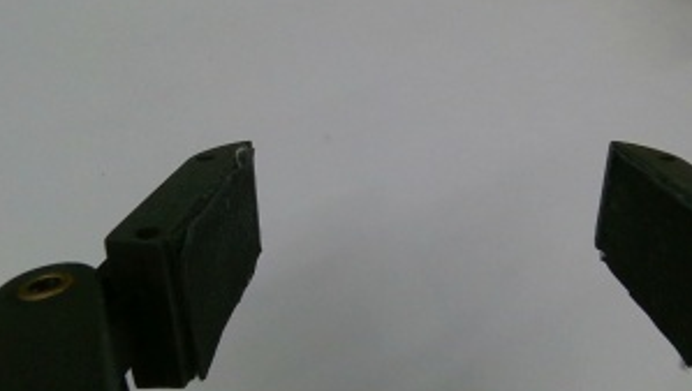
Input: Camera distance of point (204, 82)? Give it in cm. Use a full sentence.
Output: The camera sees point (204, 82) at a depth of 23.4 cm.
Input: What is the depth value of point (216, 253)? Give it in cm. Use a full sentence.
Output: Point (216, 253) lies at roughly 8.5 cm from the camera.
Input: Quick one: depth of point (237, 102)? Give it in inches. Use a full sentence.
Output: In this image, the depth of point (237, 102) is roughly 9.0 in.
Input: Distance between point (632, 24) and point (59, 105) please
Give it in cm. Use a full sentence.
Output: Taking depth into account, point (632, 24) and point (59, 105) are 29.5 cm apart.
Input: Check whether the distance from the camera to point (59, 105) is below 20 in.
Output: Yes
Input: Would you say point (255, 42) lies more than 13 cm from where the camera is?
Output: Yes
